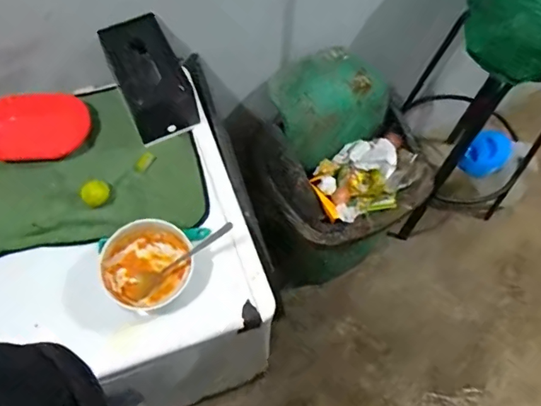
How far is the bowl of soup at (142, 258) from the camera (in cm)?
68.5
